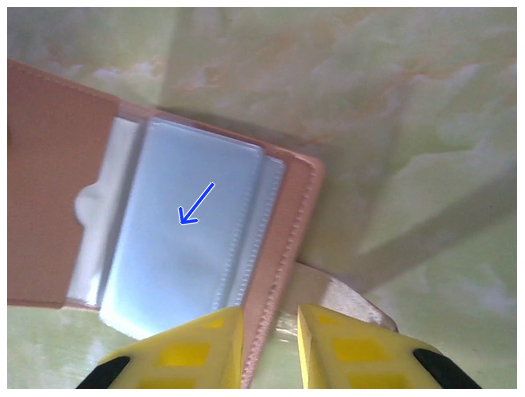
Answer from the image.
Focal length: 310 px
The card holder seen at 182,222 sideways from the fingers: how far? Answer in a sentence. My estimate is 1.4 inches to the left.
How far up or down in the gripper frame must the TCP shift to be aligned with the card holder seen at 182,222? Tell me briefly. 0.3 inches up relative to the gripper axis.
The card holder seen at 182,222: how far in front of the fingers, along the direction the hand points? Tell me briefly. Around 1.7 inches to go.
